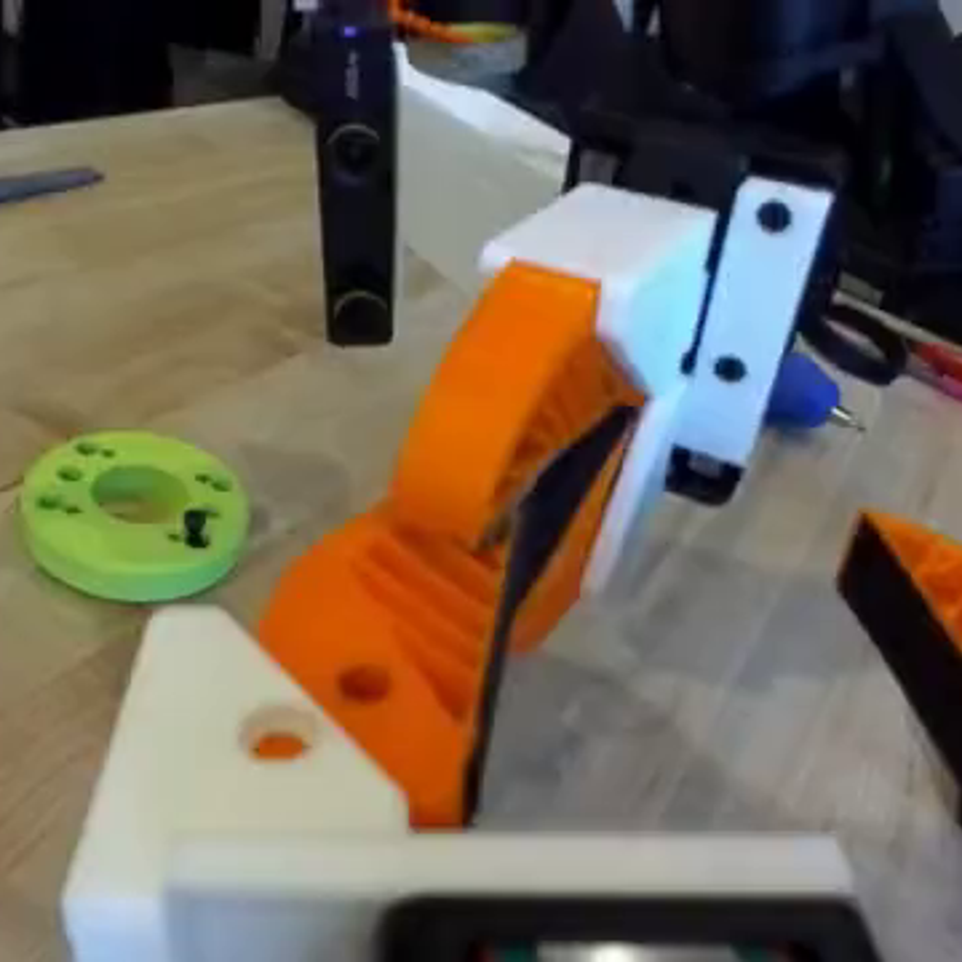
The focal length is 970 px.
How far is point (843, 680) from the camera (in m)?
0.45
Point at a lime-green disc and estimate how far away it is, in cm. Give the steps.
Position in the image: (132, 503)
Edges: (20, 517), (247, 517)
Size in pixels = 247 - 20 = 227 px
Physical size ≈ 8.6 cm
Depth = focal length × physical size / size in pixels = 970 × 8.6 / 227 = 36.7 cm
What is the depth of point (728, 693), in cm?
42.0
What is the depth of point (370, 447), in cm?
49.8
